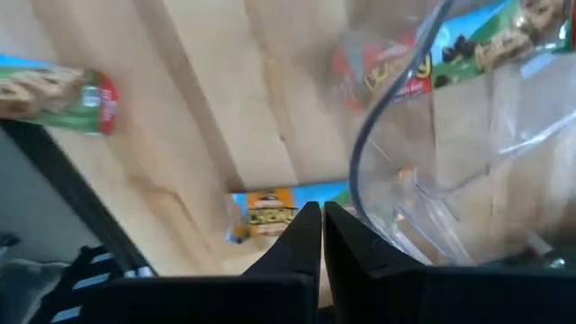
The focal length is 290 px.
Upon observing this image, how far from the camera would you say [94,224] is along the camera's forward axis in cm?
21.2

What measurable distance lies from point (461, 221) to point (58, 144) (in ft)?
0.987

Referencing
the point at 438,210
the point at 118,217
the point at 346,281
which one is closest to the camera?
the point at 346,281

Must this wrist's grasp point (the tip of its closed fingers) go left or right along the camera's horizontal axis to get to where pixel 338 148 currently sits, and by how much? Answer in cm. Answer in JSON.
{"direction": "right", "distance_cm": 2.1}

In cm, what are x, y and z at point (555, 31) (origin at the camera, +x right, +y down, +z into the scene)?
(14.4, -7.2, 15.8)

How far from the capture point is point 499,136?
0.205 meters

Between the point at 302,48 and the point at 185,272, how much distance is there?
203 mm

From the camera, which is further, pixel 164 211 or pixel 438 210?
pixel 438 210

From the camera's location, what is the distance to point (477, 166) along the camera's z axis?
21.7 centimetres

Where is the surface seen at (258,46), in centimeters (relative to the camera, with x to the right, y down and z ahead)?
(-1.9, -6.5, 16.3)

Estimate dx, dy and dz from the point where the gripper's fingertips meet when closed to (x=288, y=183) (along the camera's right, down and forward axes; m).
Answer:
(-0.014, -0.004, 0.100)

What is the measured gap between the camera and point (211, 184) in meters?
0.204

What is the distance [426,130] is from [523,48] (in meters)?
0.068

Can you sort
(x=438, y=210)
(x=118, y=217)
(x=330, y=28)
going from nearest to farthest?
(x=330, y=28) → (x=118, y=217) → (x=438, y=210)

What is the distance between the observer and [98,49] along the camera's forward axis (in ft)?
0.511

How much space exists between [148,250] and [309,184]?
14.1 centimetres

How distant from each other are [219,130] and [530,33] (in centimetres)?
18.5

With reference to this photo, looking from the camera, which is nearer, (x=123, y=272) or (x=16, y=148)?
(x=16, y=148)

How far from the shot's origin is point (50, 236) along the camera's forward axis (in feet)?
0.677

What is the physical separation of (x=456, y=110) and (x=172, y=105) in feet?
0.591

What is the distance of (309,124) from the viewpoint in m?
0.189

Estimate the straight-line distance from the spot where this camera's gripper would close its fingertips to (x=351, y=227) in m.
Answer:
0.029

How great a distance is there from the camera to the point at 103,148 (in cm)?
18.5

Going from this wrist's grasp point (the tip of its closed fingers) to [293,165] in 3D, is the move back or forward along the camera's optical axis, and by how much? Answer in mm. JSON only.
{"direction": "forward", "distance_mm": 93}

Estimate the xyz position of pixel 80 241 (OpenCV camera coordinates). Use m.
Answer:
(-0.157, 0.058, 0.213)

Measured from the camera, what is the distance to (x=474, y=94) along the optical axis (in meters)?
0.185
